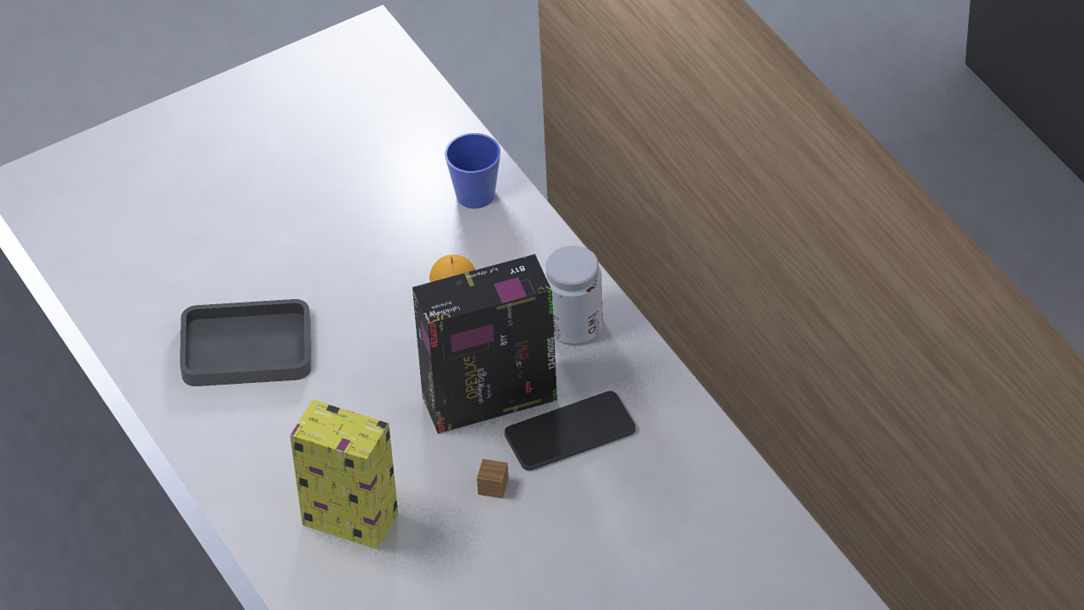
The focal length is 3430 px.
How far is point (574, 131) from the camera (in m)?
5.004
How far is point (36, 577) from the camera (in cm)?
434.8
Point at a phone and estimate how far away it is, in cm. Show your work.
Location: (569, 430)
Edge pixels: (513, 450), (626, 410)
Apparent span = sqrt((626 - 513)**2 + (450 - 410)**2) = 120 px
True span ~ 15.0 cm
Distance from the camera = focal length * true span / apparent span = 3430 * 15.0 / 120 = 428.8 cm
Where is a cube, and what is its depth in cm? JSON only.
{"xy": [492, 478], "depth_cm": 412.4}
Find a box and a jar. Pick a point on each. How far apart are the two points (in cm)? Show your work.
Box: pixel (345, 474), depth ~ 401.1 cm
Jar: pixel (575, 293), depth ~ 423.3 cm
Gap in the image plane ~ 34.5 cm
Depth gap = 423.3 - 401.1 = 22.2 cm
Straight-line distance = sqrt(gap in the image plane**2 + depth gap**2) = sqrt(34.5**2 + 22.2**2) = 41.0 cm
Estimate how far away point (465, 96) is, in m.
5.647
